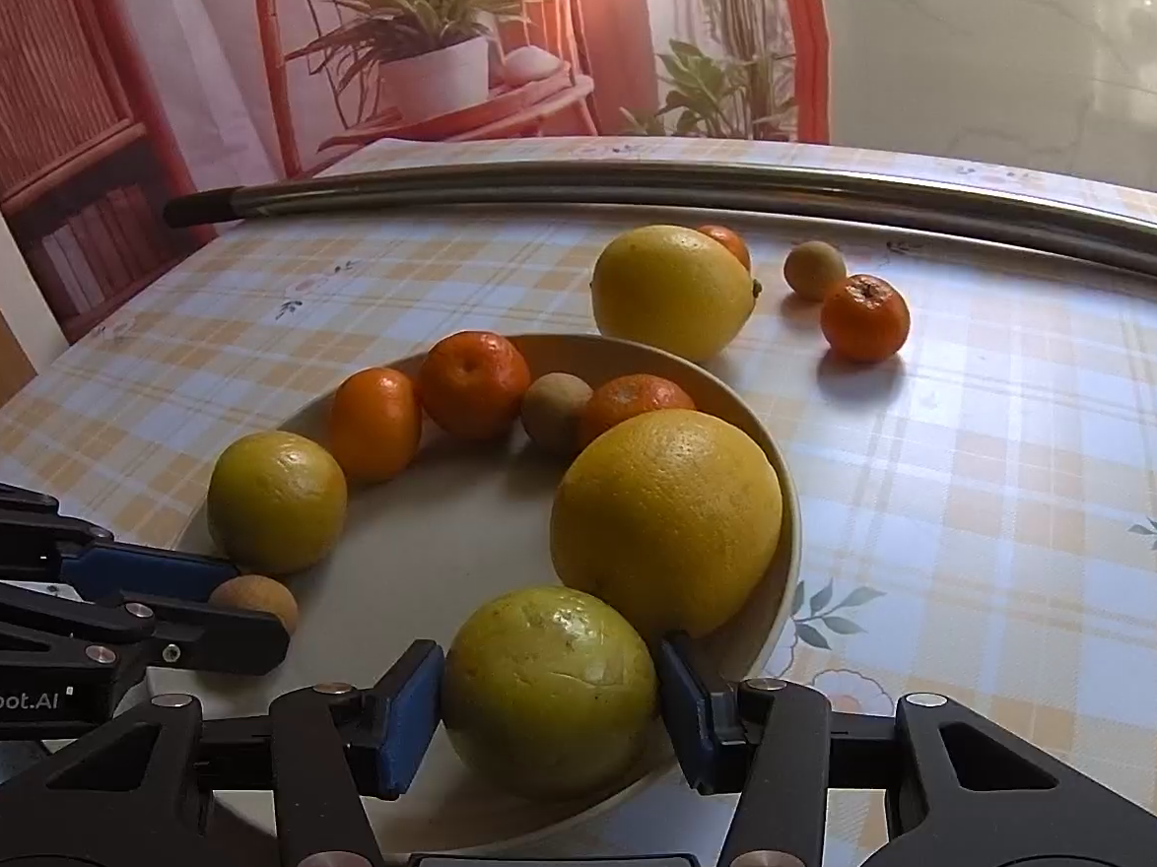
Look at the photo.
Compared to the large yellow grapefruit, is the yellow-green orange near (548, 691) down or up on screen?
down
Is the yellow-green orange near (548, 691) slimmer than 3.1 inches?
yes
